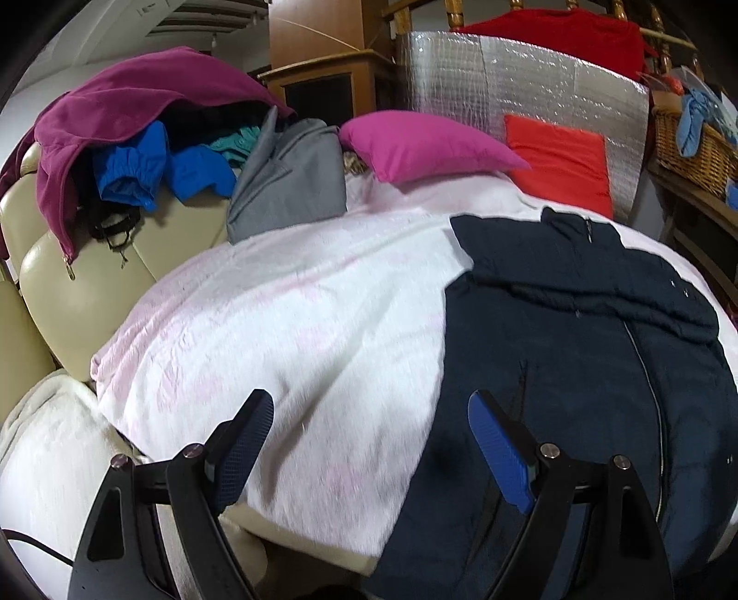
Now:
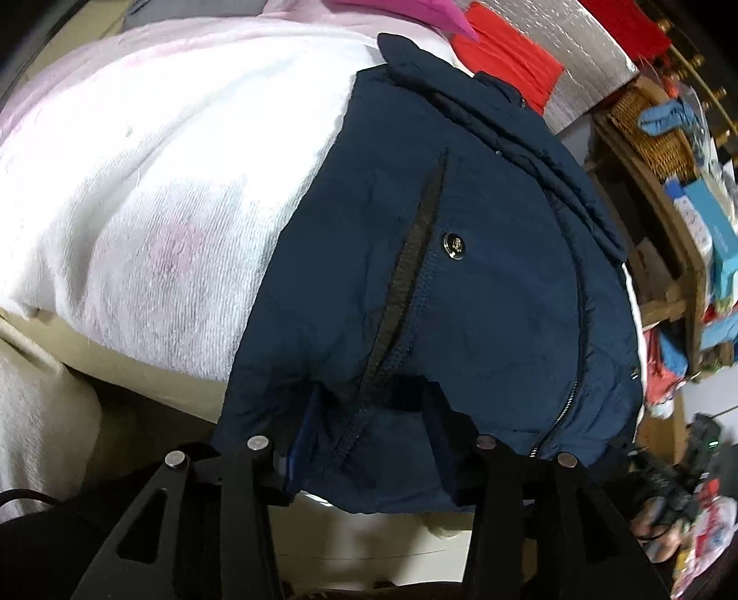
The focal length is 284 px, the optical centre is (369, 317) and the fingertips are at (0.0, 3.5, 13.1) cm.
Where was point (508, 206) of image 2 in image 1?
[583, 391]
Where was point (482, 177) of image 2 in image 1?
[557, 373]
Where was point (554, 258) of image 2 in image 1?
[633, 412]
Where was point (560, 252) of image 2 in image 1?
[640, 402]
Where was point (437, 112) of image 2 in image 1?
[517, 302]
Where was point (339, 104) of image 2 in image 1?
[437, 337]
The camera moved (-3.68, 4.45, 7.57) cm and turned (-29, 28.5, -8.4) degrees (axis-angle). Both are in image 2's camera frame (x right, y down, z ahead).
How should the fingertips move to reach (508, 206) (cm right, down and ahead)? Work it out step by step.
Match in image 1: (583, 391)
Lens distortion: too large to triangulate
Depth by eye ≈ 17.7 cm
Right of the camera ≈ 10.2 cm
Down from the camera ≈ -8.0 cm
From the fingertips = (right, down, depth) - fingertips = (10.2, -8.0, 17.7) - (0.0, 3.5, 13.1) = (10.2, -11.5, 4.6) cm
Between the fingers? no
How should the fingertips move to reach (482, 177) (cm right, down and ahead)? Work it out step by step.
Match in image 1: (557, 373)
Lens distortion: too large to triangulate
Depth by eye ≈ 17.7 cm
Right of the camera ≈ 8.2 cm
Down from the camera ≈ -10.2 cm
From the fingertips = (right, down, depth) - fingertips = (8.2, -10.2, 17.7) - (0.0, 3.5, 13.1) = (8.2, -13.7, 4.6) cm
Between the fingers? no
